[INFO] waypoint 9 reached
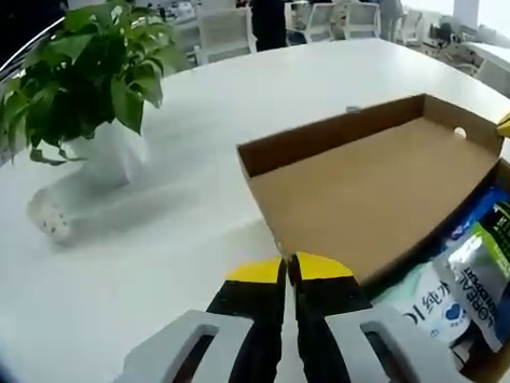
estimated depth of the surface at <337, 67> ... 0.599 m.
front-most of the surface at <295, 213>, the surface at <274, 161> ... The surface at <295, 213>.
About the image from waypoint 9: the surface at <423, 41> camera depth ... 2.586 m.
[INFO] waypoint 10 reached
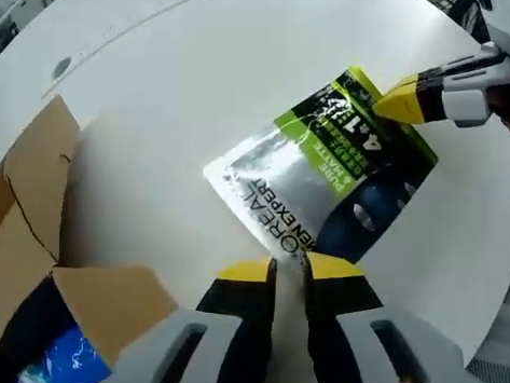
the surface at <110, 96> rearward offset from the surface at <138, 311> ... 0.047 m.
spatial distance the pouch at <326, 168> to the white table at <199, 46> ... 0.176 m.
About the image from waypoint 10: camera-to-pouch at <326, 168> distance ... 0.161 m.
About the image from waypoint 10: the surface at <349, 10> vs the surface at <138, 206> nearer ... The surface at <138, 206>.
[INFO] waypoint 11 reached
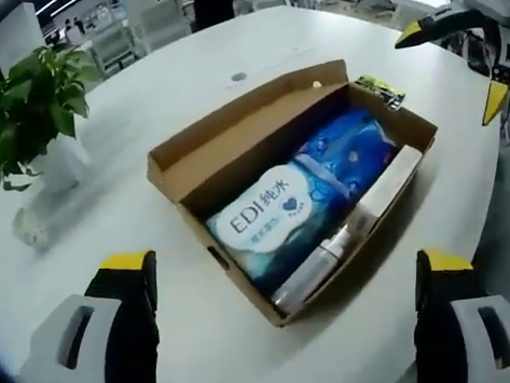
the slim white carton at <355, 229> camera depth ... 0.246 m.
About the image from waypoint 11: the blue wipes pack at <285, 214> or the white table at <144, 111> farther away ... The white table.
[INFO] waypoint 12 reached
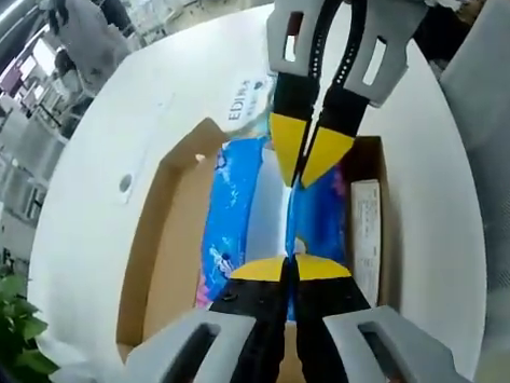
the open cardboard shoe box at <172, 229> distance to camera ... 0.317 m.
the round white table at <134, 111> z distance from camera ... 0.546 m.
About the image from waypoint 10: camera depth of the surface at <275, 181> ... 0.159 m.
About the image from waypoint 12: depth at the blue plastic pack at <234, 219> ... 0.145 m.
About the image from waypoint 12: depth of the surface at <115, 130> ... 0.543 m.
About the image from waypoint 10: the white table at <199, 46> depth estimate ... 0.197 m.
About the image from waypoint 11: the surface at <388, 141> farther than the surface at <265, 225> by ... 0.058 m.
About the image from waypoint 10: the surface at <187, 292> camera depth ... 0.140 m.
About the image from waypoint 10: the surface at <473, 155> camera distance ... 0.164 m.
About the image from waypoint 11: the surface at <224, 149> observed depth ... 0.351 m.
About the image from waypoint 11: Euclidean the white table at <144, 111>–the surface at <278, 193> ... 0.453 m.
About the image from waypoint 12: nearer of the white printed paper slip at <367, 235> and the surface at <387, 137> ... The white printed paper slip at <367, 235>.
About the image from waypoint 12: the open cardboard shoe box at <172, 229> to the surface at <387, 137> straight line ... 0.334 m.
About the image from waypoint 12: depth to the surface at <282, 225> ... 0.141 m.
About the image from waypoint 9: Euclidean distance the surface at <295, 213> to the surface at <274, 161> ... 0.068 m.
